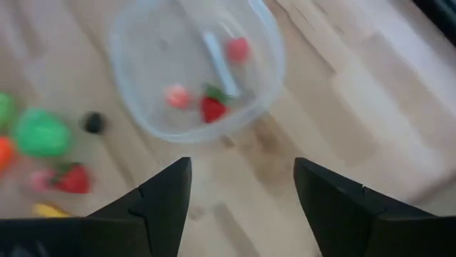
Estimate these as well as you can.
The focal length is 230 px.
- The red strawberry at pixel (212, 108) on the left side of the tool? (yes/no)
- Yes.
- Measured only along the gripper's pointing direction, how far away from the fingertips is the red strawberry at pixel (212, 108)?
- 142 mm along the approach axis.
